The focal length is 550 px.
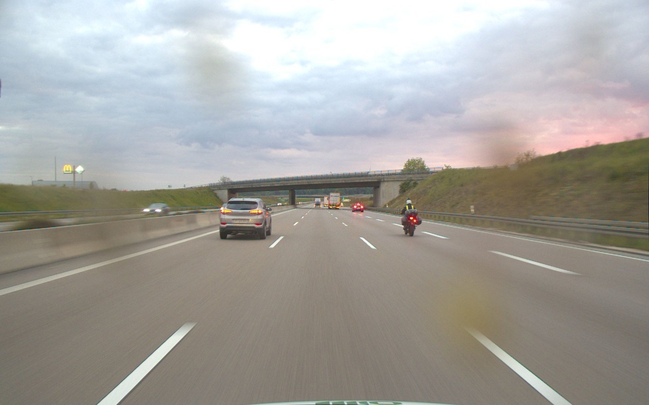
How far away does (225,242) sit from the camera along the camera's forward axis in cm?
2136

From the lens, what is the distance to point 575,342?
248 inches

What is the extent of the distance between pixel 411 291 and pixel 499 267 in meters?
4.85

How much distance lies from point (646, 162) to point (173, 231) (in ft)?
84.9

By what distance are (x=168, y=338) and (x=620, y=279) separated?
977 cm

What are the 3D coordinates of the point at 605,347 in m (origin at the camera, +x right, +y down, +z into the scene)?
(3.06, 1.57, 6.06)

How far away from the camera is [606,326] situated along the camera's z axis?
711cm

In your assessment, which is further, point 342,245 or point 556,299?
point 342,245

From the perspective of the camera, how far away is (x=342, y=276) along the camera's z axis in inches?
466

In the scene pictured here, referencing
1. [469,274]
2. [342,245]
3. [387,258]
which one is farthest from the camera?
[342,245]

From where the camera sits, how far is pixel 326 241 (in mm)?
22366

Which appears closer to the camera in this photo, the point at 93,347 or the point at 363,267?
the point at 93,347

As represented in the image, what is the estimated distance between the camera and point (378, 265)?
14083 millimetres

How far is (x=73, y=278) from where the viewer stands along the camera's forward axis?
11.3 m

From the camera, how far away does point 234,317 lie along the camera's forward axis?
7583mm

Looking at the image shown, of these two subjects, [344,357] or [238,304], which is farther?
[238,304]

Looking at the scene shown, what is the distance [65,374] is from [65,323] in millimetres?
2286

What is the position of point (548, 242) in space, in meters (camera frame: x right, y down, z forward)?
(9.42, 1.77, 23.54)

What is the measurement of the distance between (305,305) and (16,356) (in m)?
4.09

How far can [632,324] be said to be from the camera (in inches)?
289

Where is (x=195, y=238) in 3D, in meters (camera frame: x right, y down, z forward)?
(-5.85, 1.65, 23.82)

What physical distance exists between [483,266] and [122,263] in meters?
9.32

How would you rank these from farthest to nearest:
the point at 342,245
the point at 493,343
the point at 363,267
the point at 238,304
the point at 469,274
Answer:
the point at 342,245, the point at 363,267, the point at 469,274, the point at 238,304, the point at 493,343
